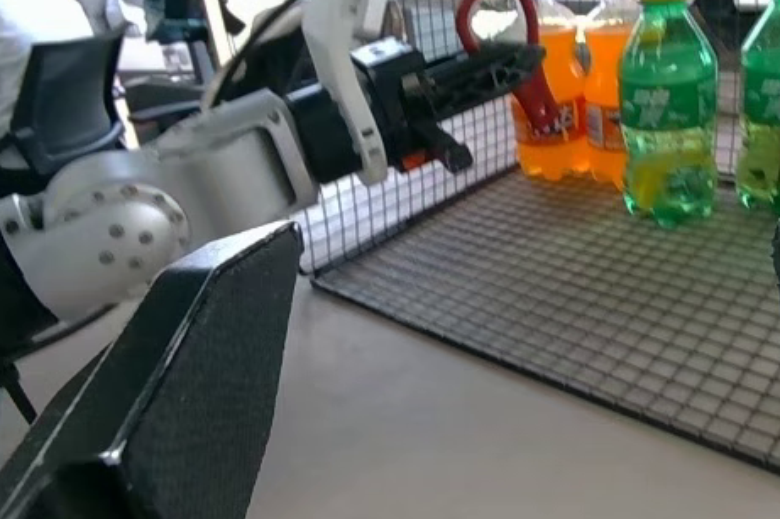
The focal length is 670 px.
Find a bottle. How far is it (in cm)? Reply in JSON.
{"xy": [670, 63], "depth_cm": 40.0}
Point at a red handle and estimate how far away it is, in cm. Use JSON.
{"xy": [542, 117], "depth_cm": 50.1}
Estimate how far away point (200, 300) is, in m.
0.071
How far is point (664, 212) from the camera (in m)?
0.432
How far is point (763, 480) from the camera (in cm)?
24.5
